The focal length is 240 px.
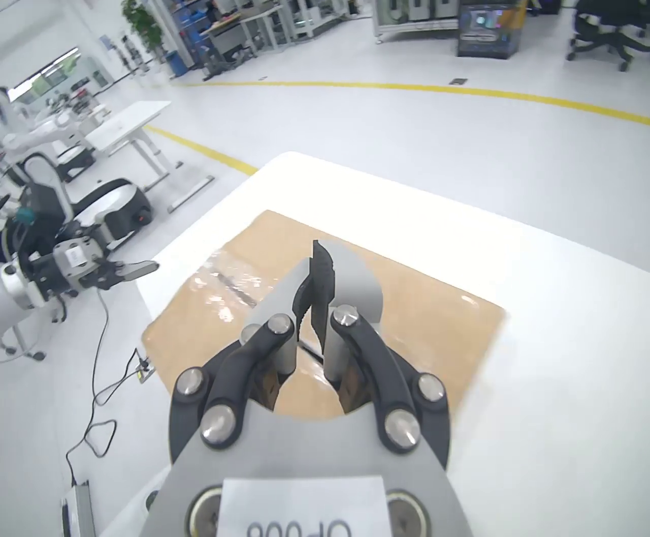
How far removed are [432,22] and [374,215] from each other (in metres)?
3.232

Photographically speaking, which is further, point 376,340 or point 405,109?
point 405,109

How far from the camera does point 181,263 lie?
0.622m

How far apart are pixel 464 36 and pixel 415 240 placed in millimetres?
2742

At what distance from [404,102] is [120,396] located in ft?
8.849

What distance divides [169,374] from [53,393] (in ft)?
5.993

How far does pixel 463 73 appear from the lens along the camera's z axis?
1.915m

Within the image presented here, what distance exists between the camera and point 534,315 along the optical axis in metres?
0.313

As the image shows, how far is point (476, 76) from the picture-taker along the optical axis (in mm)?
1837

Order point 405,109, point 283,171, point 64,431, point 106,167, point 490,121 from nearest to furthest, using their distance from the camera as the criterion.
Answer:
point 283,171 < point 64,431 < point 490,121 < point 405,109 < point 106,167

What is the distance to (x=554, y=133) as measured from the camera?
4.195 ft

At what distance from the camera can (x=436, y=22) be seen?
7.646 ft

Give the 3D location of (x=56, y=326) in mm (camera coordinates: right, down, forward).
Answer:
(-1837, 471, 1621)

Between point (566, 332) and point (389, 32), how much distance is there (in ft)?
12.286

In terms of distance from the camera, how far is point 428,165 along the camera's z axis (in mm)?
1434

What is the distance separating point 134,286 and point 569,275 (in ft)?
6.699

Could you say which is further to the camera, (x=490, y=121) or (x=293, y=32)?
(x=293, y=32)

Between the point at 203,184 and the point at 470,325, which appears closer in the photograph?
the point at 470,325

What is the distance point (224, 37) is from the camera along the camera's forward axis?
4.062 metres

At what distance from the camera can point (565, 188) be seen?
3.520ft

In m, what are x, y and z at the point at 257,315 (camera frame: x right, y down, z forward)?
(-0.022, 0.021, 0.091)

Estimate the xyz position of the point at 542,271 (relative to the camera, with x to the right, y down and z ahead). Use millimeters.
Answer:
(338, 17, 341)

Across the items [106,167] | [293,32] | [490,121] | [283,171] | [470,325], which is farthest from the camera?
[293,32]
